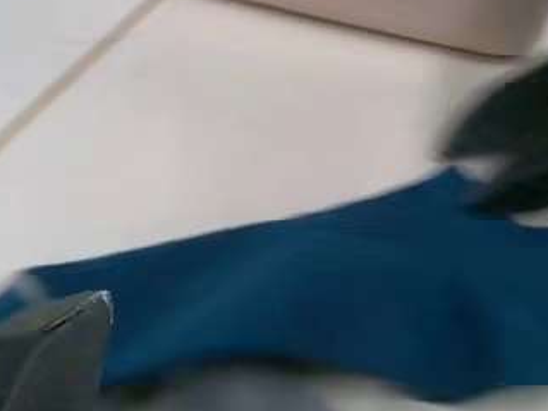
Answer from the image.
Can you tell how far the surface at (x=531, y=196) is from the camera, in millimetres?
234mm
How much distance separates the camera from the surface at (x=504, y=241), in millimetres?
233mm
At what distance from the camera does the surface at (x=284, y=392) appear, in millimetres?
191mm
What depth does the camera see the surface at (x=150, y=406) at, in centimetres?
18.7cm
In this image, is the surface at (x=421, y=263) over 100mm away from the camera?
Yep
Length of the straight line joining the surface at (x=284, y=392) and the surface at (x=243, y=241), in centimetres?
5.4cm
